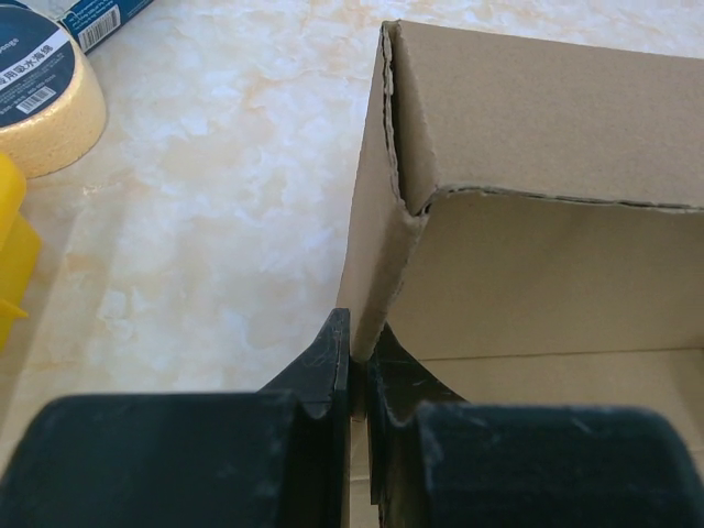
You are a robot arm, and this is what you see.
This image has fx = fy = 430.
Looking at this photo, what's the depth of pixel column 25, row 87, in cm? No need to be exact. 23
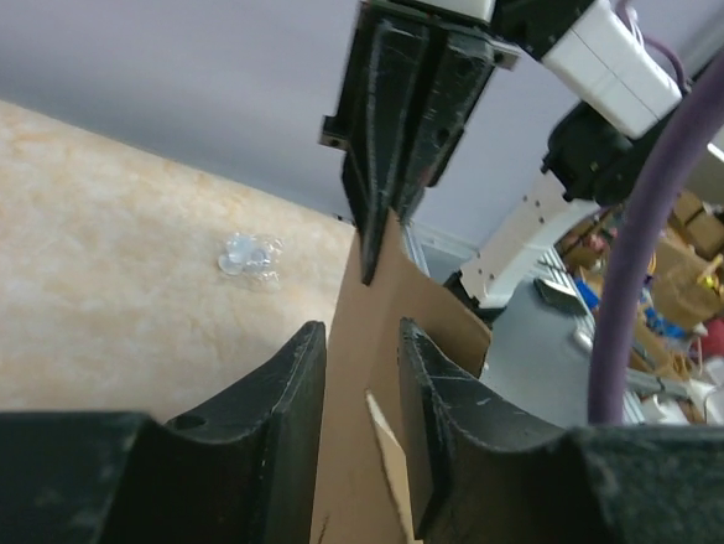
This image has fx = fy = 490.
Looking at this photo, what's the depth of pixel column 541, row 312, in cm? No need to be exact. 103
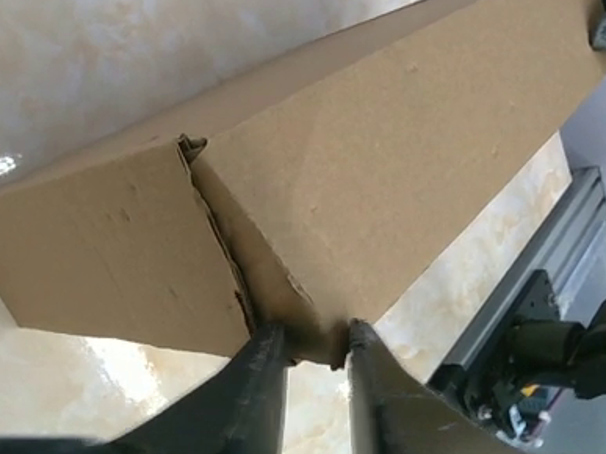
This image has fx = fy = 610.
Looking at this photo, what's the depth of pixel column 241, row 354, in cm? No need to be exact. 12
